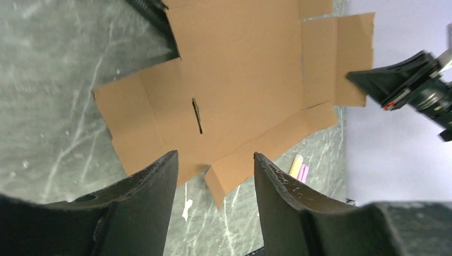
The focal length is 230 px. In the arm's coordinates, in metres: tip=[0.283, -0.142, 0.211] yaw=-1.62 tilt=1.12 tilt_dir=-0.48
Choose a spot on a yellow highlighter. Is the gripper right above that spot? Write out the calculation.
Yellow highlighter: at (297, 162)
Going straight down, the gripper lands at: (124, 149)
Offset right in the picture ≈ 0.396 m
Offset up in the picture ≈ -0.034 m
Picture right, in the arm's axes = (cos(yaw), sin(yaw)) = (cos(-1.62), sin(-1.62)) = (-0.049, -0.999)
Picture up, in the arm's axes = (-sin(yaw), cos(yaw)) = (0.999, -0.049)
Move = offset right × picture right + offset up × picture up = 0.396 × (-0.049, -0.999) + (-0.034) × (0.999, -0.049) = (-0.053, -0.394) m
Goal = tip + move = (0.283, -0.142) + (-0.053, -0.394) = (0.230, -0.536) m
Distance to move = √((-0.053)² + (-0.394)²) = 0.398 m
Lined up (within 0.02 m)? 0.398 ≥ 0.02, so no
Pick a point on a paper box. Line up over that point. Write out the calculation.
Paper box: at (234, 101)
Going straight down, the gripper lands at: (124, 149)
Offset right in the picture ≈ 0.168 m
Offset up in the picture ≈ 0.080 m
Picture right, in the arm's axes = (cos(yaw), sin(yaw)) = (cos(-1.62), sin(-1.62)) = (-0.049, -0.999)
Picture up, in the arm's axes = (-sin(yaw), cos(yaw)) = (0.999, -0.049)
Move = offset right × picture right + offset up × picture up = 0.168 × (-0.049, -0.999) + 0.080 × (0.999, -0.049) = (0.072, -0.172) m
Goal = tip + move = (0.283, -0.142) + (0.072, -0.172) = (0.355, -0.314) m
Distance to move = √(0.072² + (-0.172)²) = 0.186 m
Already lined up (within 0.02 m)? 0.186 ≥ 0.02, so no
